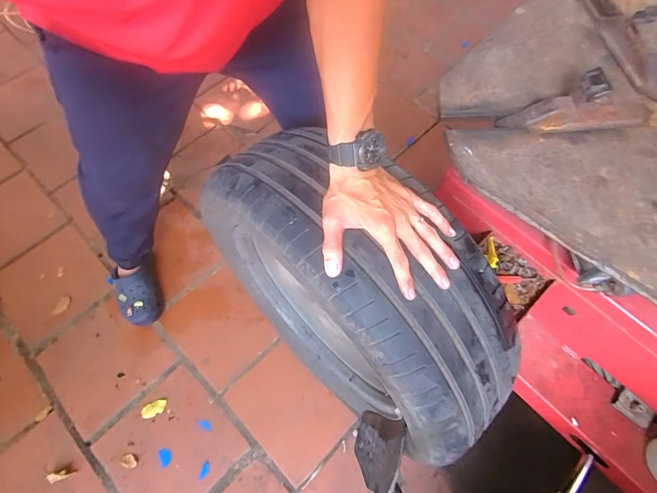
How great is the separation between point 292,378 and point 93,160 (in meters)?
0.738

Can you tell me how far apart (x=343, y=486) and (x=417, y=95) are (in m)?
1.488

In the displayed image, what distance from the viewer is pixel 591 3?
0.696 metres

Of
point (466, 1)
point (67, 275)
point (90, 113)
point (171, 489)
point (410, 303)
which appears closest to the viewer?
point (410, 303)

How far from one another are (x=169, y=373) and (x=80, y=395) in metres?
0.239

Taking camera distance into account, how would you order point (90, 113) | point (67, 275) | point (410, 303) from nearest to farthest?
point (410, 303)
point (90, 113)
point (67, 275)

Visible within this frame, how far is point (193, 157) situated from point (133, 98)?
0.828 m

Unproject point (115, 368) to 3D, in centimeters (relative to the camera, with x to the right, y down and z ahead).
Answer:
(-60.6, 34.8, 104.5)

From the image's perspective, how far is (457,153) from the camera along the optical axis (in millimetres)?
528

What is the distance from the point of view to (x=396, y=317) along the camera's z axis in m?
0.455

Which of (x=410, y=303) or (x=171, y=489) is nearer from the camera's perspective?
(x=410, y=303)

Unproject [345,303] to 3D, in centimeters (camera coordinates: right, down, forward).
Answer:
(2.0, 7.0, 45.9)

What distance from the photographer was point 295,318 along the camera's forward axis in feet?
3.281

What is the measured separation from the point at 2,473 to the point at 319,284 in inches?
41.53

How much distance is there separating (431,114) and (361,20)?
4.332ft

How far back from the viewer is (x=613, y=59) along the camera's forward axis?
0.620 metres

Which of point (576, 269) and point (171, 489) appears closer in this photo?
point (576, 269)

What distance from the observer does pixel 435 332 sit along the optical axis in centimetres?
46.8

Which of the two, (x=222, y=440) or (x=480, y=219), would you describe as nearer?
(x=480, y=219)

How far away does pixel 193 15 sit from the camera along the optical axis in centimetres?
30.7

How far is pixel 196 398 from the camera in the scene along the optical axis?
3.321 ft

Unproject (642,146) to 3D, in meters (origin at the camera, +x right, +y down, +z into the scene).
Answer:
(0.441, -0.140, 0.533)

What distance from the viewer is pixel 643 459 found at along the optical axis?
0.703 meters
